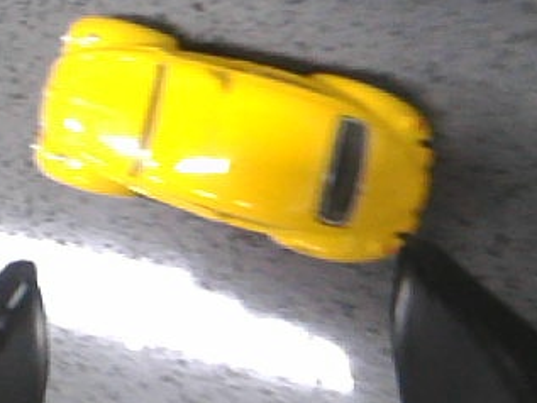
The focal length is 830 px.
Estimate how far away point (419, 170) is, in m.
0.214
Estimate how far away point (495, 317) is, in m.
0.091
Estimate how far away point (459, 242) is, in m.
0.225
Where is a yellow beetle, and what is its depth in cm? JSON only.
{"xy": [315, 163], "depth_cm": 20.0}
